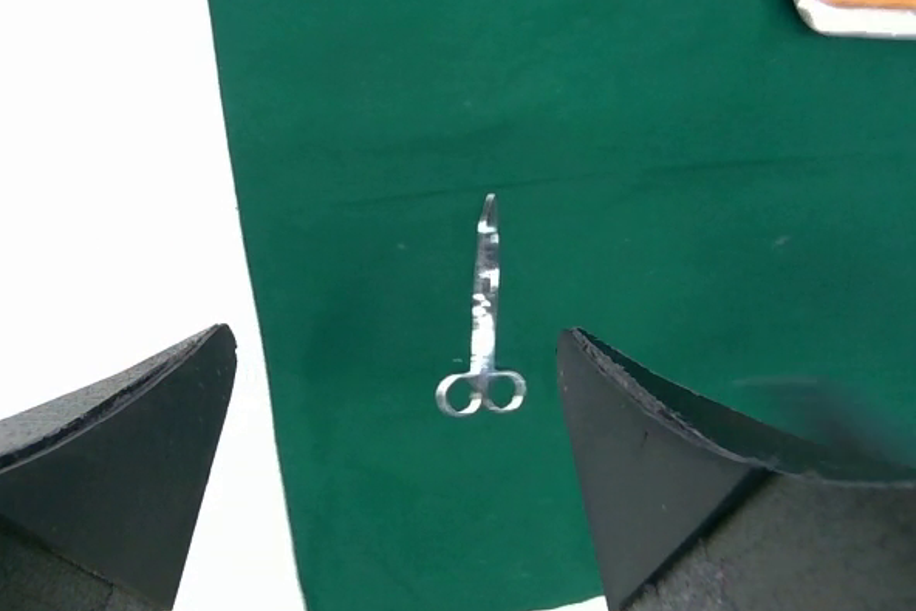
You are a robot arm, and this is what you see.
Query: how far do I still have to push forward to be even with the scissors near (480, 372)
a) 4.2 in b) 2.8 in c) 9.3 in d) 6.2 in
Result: a
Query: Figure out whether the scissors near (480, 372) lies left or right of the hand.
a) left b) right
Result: b
